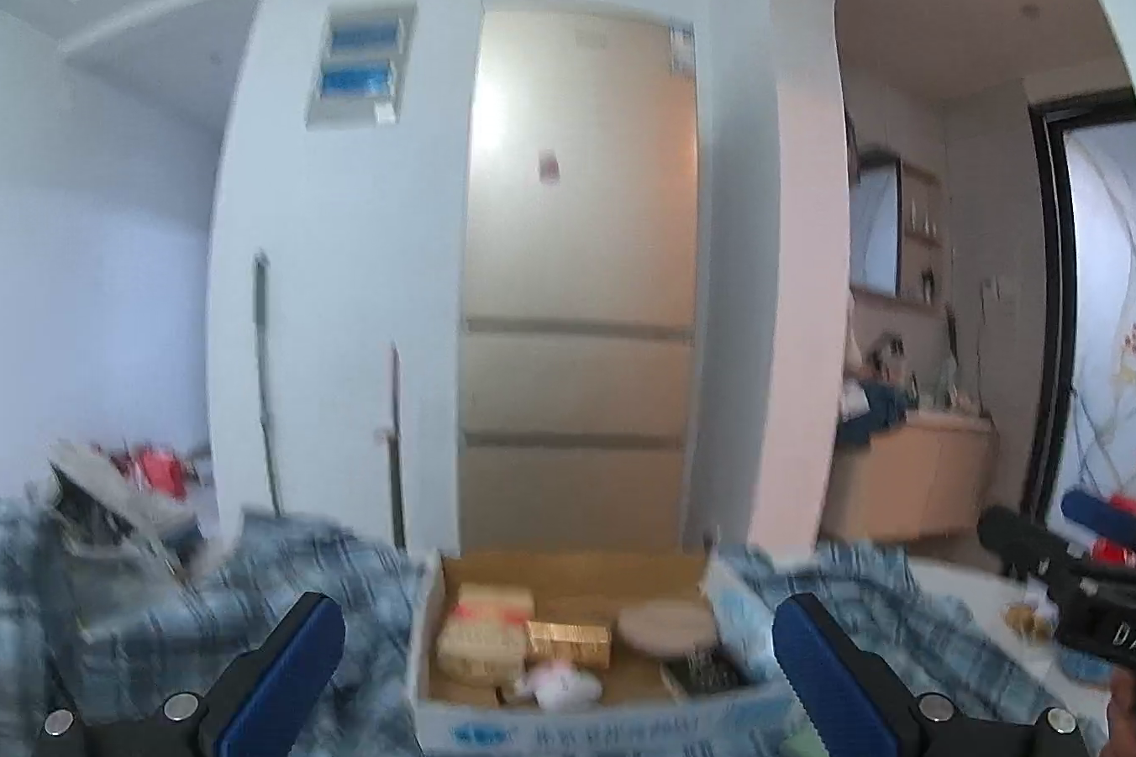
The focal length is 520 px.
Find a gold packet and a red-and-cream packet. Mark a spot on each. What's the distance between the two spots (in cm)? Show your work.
Gold packet: at (570, 638), depth ~ 29.7 cm
Red-and-cream packet: at (480, 632), depth ~ 32.6 cm
Gap in the image plane ~ 6.0 cm
Depth gap = 32.6 - 29.7 = 2.9 cm
Straight-line distance = sqrt(gap in the image plane**2 + depth gap**2) = sqrt(6.0**2 + 2.9**2) = 6.7 cm
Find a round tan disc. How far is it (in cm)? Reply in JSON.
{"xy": [665, 625], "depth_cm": 34.5}
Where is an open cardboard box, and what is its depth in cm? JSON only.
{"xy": [584, 729], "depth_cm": 24.5}
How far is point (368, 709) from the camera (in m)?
0.268
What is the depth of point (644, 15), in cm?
92.3
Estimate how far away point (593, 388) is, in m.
1.124
